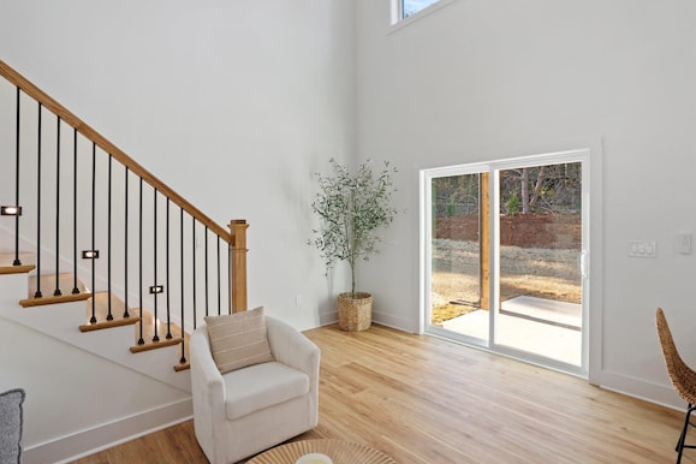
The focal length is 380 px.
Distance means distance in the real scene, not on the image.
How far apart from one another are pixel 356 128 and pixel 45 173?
11.5ft

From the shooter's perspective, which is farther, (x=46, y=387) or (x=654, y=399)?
(x=654, y=399)

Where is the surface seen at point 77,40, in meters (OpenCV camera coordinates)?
(-2.32, -1.65, 3.26)

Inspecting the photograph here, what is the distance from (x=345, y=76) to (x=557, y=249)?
3415 mm

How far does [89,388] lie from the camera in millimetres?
2344

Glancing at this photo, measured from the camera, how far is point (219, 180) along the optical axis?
13.4 ft

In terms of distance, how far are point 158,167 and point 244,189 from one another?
0.91 m

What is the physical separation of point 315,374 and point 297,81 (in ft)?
11.6

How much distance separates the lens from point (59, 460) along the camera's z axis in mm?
2265

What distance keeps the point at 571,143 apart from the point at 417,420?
8.45 ft

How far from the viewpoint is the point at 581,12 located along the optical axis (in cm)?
319

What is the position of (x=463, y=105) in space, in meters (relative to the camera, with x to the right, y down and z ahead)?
(1.22, -1.34, 4.04)

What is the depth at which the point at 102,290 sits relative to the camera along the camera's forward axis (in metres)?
3.42

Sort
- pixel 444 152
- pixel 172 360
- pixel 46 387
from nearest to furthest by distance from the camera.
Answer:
pixel 46 387 < pixel 172 360 < pixel 444 152

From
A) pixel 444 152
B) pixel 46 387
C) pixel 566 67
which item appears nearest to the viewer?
pixel 46 387

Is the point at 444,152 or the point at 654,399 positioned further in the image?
the point at 444,152

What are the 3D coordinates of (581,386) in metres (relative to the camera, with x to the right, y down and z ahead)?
(1.92, 1.27, 3.19)

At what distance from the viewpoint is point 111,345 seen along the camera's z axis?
2375 millimetres

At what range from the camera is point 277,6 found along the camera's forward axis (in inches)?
176

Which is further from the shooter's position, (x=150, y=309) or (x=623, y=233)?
(x=150, y=309)

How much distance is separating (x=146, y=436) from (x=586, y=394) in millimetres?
3237

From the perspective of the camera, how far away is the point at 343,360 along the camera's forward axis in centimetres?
386

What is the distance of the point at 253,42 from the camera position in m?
4.29
